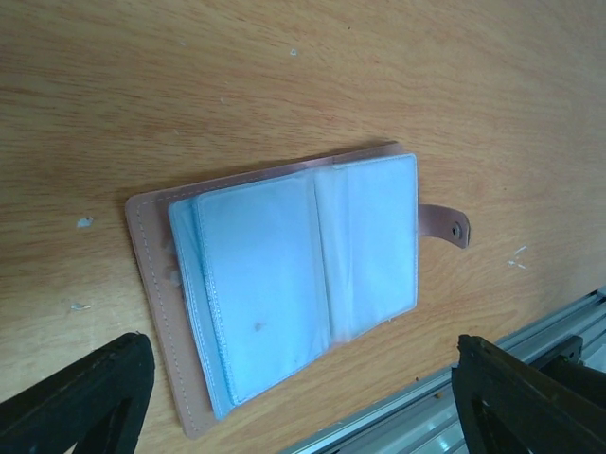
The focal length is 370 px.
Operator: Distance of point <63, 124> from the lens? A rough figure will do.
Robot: around 119 millimeters
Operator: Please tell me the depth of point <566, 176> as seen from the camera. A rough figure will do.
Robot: around 404 millimeters
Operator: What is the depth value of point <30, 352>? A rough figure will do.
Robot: around 121 millimeters
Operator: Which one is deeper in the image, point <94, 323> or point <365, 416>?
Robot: point <365, 416>
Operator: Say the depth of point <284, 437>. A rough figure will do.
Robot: around 195 millimeters
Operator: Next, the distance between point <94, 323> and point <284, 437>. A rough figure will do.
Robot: around 120 millimeters
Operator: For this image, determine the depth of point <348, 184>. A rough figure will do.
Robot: around 183 millimeters
